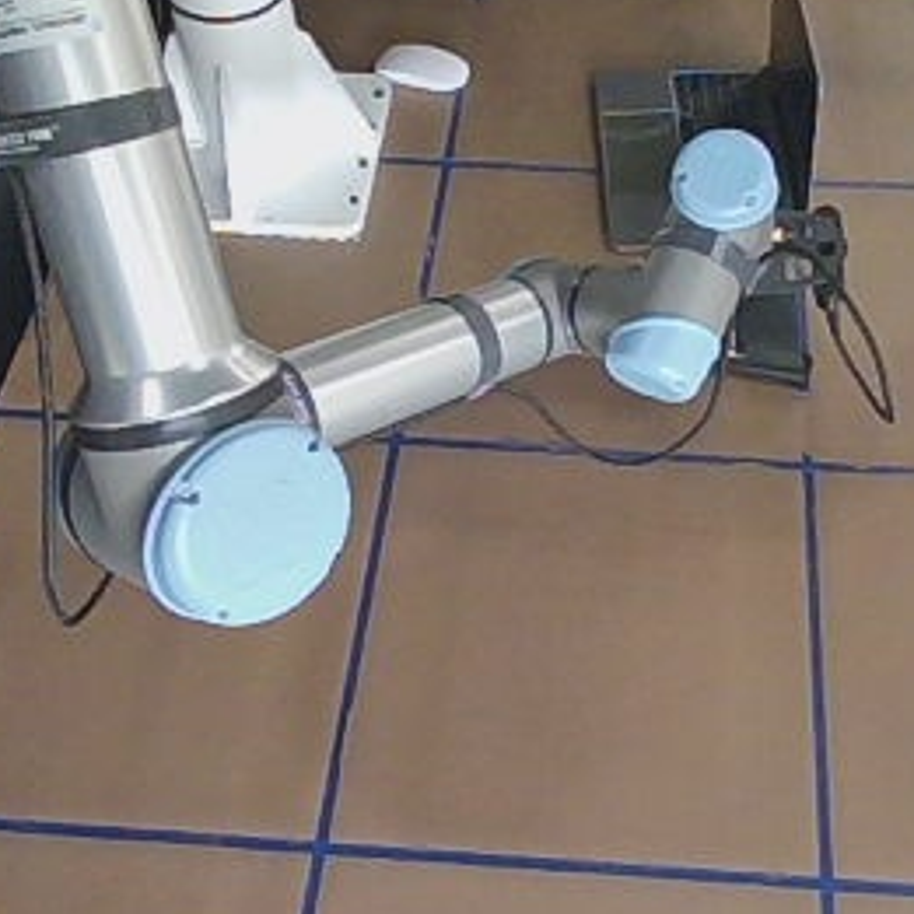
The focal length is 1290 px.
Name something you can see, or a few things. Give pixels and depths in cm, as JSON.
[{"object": "white computer mouse", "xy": [432, 68], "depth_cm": 154.7}]
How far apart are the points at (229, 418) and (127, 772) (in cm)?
50.6
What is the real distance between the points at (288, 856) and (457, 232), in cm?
69.9
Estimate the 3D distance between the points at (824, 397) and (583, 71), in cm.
56.0
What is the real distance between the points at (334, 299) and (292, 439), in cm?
70.0
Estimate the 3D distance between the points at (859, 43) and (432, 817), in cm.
111.5
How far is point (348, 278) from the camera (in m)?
1.377
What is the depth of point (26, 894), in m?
1.003
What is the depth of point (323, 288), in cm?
136.6
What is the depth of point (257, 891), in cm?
100.4
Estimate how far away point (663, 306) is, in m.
0.938
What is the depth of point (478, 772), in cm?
106.1
